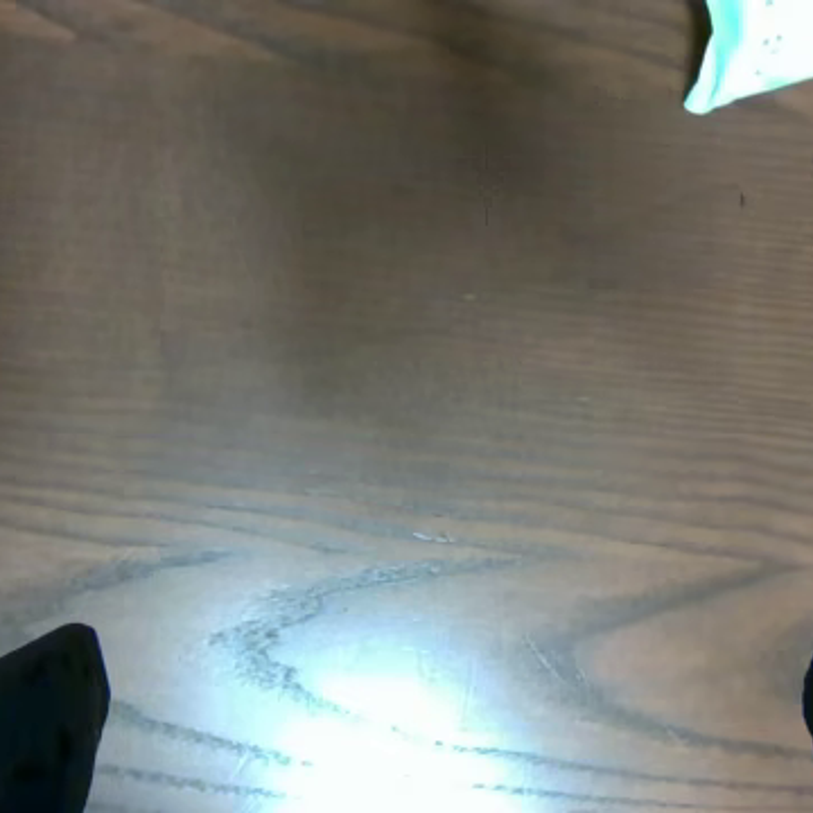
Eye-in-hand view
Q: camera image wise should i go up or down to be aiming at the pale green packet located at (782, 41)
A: Up
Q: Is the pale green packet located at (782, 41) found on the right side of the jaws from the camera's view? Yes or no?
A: Yes
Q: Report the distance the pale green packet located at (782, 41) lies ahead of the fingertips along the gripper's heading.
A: 254 millimetres
